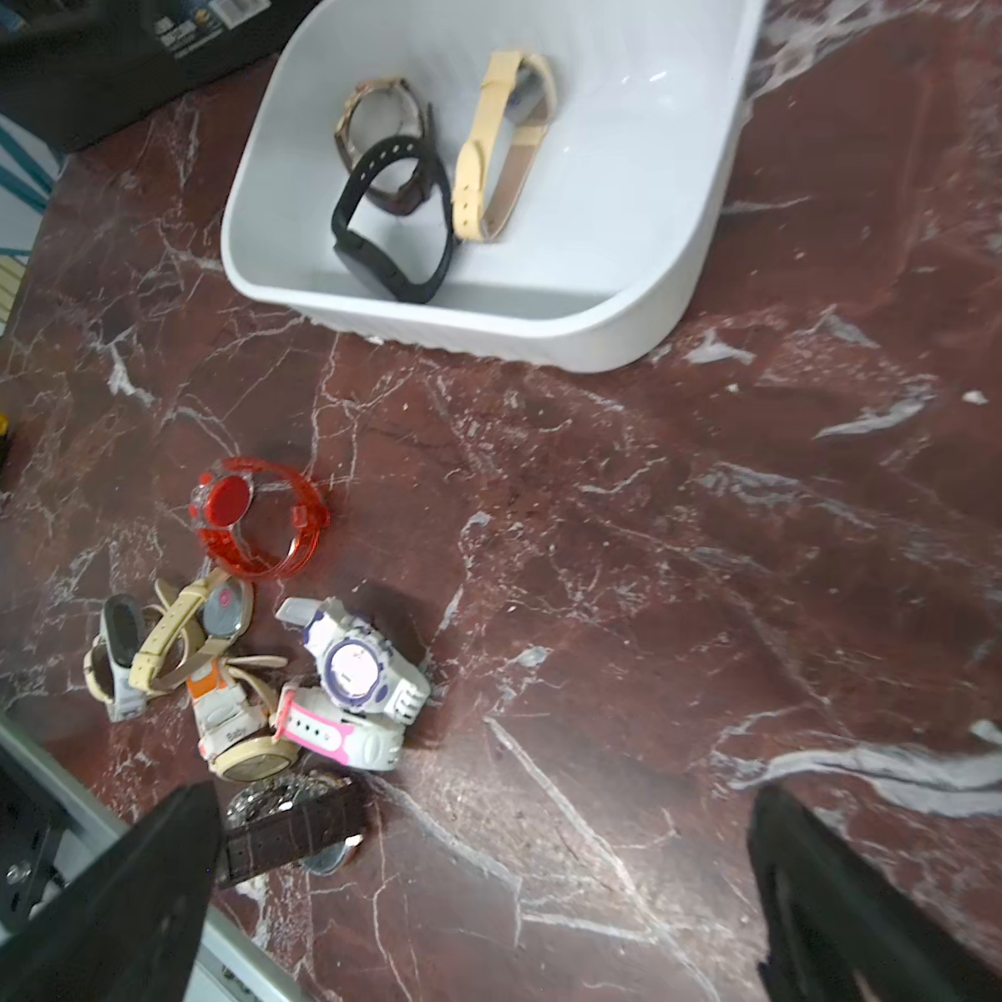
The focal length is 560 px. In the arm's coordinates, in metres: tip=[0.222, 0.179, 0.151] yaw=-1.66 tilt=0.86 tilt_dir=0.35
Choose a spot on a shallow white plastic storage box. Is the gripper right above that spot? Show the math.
Shallow white plastic storage box: at (573, 294)
Going straight down, the gripper lands at: (640, 736)
Offset right in the image ~ -0.014 m
Offset up in the image ~ 0.180 m
Image right, in the arm's axes = (cos(yaw), sin(yaw)) = (cos(-1.66), sin(-1.66)) = (-0.089, -0.996)
Image up, in the arm's axes = (-sin(yaw), cos(yaw)) = (0.996, -0.089)
Move = offset right * image right + offset up * image up = -0.014 * (-0.089, -0.996) + 0.180 * (0.996, -0.089) = (0.181, -0.002) m
Goal = tip + move = (0.222, 0.179) + (0.181, -0.002) = (0.403, 0.177) m
Distance to move = sqrt(0.181**2 + (-0.002)**2) = 0.181 m
Lined up (within 0.02 m)? 0.181 >= 0.02, so no
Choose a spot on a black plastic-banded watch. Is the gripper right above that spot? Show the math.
Black plastic-banded watch: at (361, 255)
Going straight down, the gripper lands at: (640, 736)
Offset right in the image ~ -0.106 m
Offset up in the image ~ 0.202 m
Image right, in the arm's axes = (cos(yaw), sin(yaw)) = (cos(-1.66), sin(-1.66)) = (-0.089, -0.996)
Image up, in the arm's axes = (-sin(yaw), cos(yaw)) = (0.996, -0.089)
Move = offset right * image right + offset up * image up = -0.106 * (-0.089, -0.996) + 0.202 * (0.996, -0.089) = (0.211, 0.088) m
Goal = tip + move = (0.222, 0.179) + (0.211, 0.088) = (0.433, 0.267) m
Distance to move = sqrt(0.211**2 + 0.088**2) = 0.229 m
Lined up (within 0.02 m)? 0.229 >= 0.02, so no
